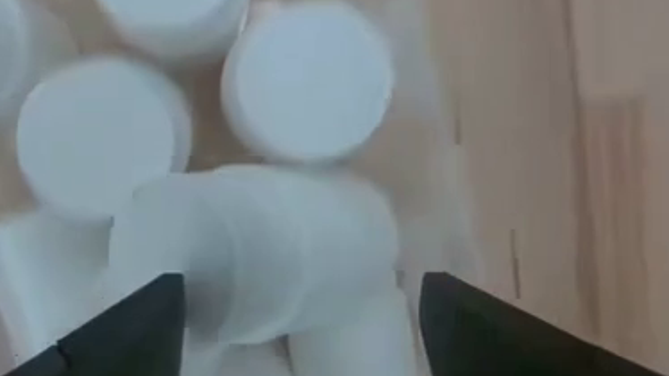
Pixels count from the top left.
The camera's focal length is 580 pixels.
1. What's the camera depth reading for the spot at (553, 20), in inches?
8.6 in.
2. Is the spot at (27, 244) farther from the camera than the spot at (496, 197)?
No.
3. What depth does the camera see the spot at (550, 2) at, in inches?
8.5 in.
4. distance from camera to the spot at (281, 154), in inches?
5.2 in.
